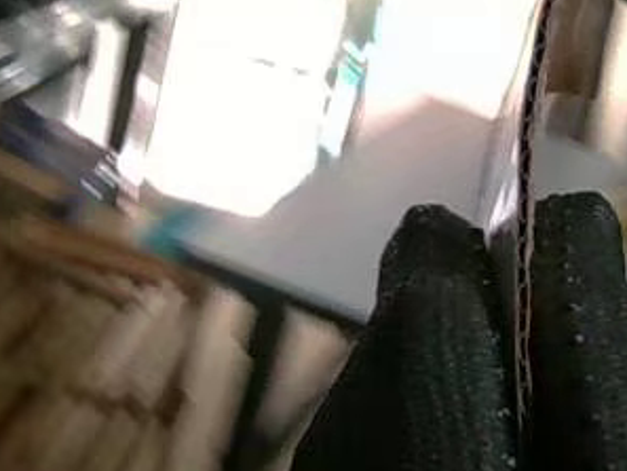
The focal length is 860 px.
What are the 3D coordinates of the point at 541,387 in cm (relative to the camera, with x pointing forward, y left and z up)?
(6.6, -1.8, -1.2)

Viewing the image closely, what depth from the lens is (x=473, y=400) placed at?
61 mm

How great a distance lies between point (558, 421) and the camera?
0.206 ft

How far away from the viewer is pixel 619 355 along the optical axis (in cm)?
6.4

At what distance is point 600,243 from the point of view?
7.9 centimetres

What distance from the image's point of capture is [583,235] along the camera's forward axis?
0.262ft

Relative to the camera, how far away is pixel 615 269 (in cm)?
7.6

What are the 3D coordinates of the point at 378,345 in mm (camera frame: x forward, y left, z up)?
(68, -5, -9)

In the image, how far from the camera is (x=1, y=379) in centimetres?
84.4

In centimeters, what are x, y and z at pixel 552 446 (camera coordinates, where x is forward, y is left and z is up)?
(6.3, -1.8, -1.6)

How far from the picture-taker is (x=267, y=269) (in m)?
0.520

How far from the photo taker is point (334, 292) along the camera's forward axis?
0.510m
